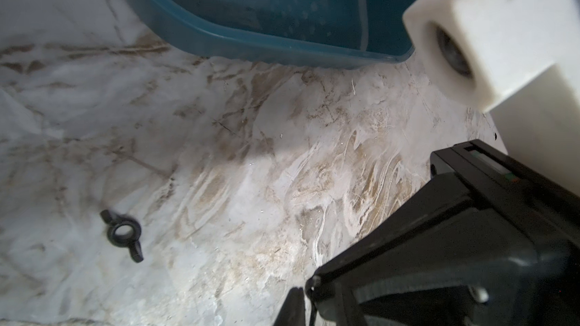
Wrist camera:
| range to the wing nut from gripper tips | 13.2 centimetres |
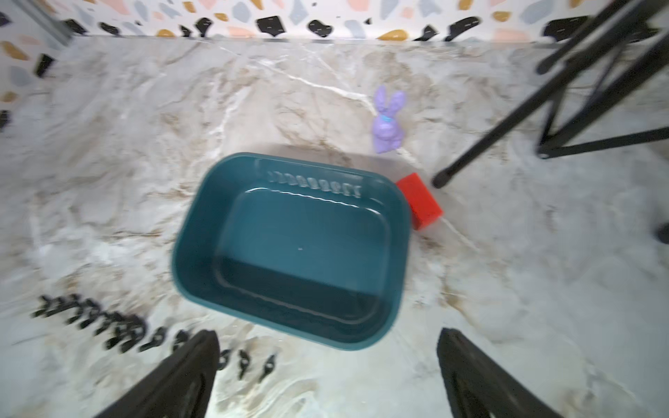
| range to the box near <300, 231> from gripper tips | 21.7 centimetres |
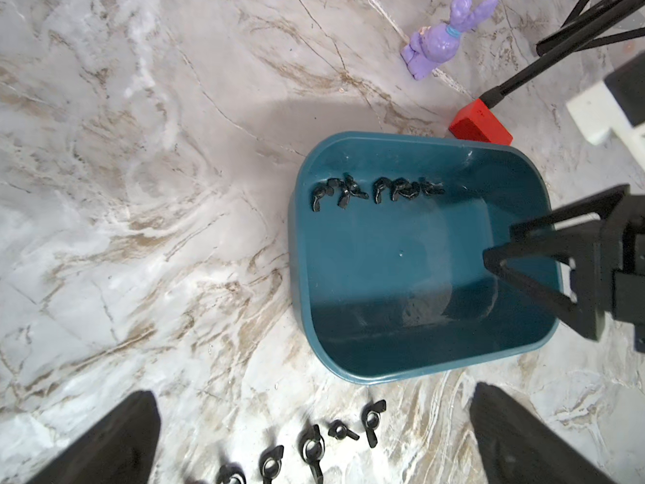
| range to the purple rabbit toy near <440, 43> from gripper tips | 31.0 centimetres |
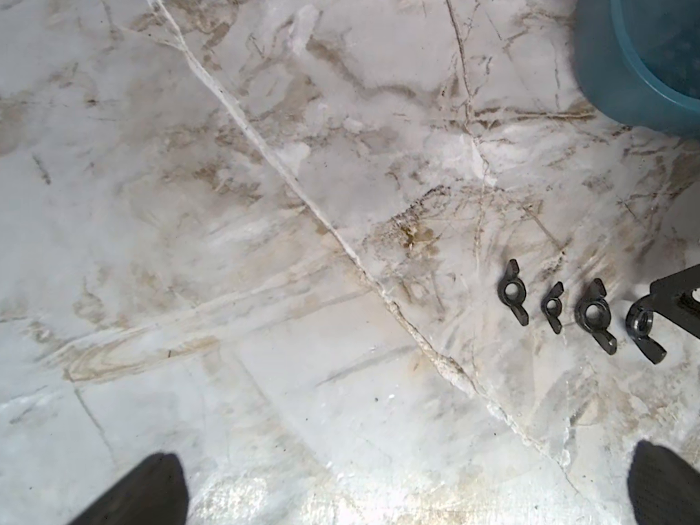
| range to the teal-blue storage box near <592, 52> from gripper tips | 23.5 centimetres |
